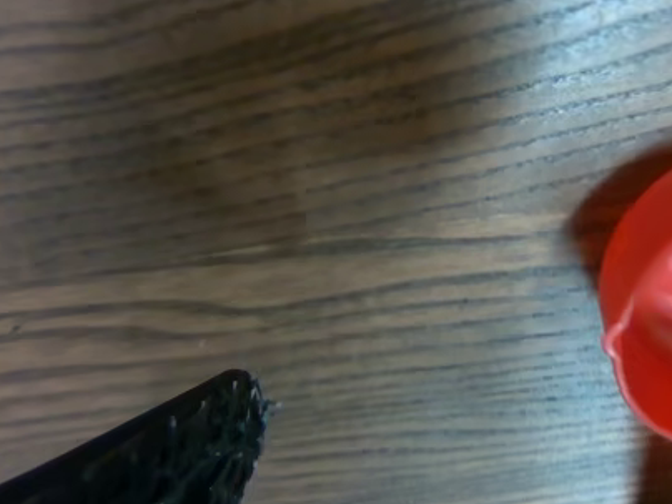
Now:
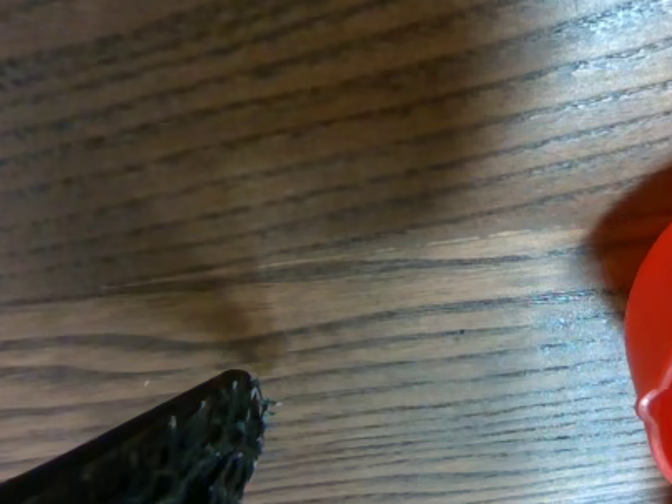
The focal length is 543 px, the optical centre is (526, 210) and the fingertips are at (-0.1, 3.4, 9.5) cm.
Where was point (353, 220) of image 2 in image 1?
[376, 204]
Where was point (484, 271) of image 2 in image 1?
[484, 249]
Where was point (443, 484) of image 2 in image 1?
[448, 441]
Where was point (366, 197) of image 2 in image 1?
[387, 185]
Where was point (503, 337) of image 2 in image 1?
[500, 306]
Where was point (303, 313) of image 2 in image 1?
[333, 283]
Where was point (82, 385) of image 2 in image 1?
[149, 344]
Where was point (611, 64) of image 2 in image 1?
[584, 78]
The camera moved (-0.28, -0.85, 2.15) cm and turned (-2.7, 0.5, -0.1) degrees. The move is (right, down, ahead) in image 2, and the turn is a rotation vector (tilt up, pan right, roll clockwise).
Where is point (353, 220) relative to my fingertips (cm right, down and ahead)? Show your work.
Same point in image 1: (376, 204)
Lens distortion: small
With the camera's turn undone = (376, 204) rotated by (2.7, -0.5, 0.1) degrees = (371, 178)
Shift in y = 178 - 220 = -42 px
Pixels from centre = 178 - 210 = -32 px
Depth = (focal length * move down - pixels from centre * move ahead) / shift = (543 * (-0.85) - (-32) * 2.15) / (-42) = (-461.55 - (-68.8)) / (-42) = -392.75 / (-42) = 9.4 cm
Right of the camera = (x - centre x) * depth / focal length = (353 - 526) * 9.4 / 543 = -3.0 cm
Down from the camera = (y - centre y) * depth / focal length = (220 - 210) * 9.4 / 543 = 0.2 cm
Offset = (right, down, depth) - fingertips = (-3.0, 0.2, 9.4) - (-0.1, 3.4, 9.5) = (-2.9, -3.2, -0.1) cm
Is that point where the fingertips would close? no
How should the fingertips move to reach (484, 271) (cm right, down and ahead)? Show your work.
Same point in image 1: (484, 249)
Lens distortion: small
With the camera's turn undone = (484, 249) rotated by (2.7, -0.5, 0.1) degrees = (479, 223)
Shift in y = 223 - 271 = -48 px
Pixels from centre = 223 - 210 = 13 px
Depth = (focal length * move down - pixels from centre * move ahead) / shift = (543 * (-0.85) - 13 * 2.15) / (-48) = (-461.55 - 27.95) / (-48) = -489.5 / (-48) = 10.2 cm
Right of the camera = (x - centre x) * depth / focal length = (484 - 526) * 10.2 / 543 = -0.8 cm
Down from the camera = (y - centre y) * depth / focal length = (271 - 210) * 10.2 / 543 = 1.1 cm
Offset = (right, down, depth) - fingertips = (-0.8, 1.1, 10.2) - (-0.1, 3.4, 9.5) = (-0.7, -2.3, 0.7) cm
Is that point where the fingertips would close? no
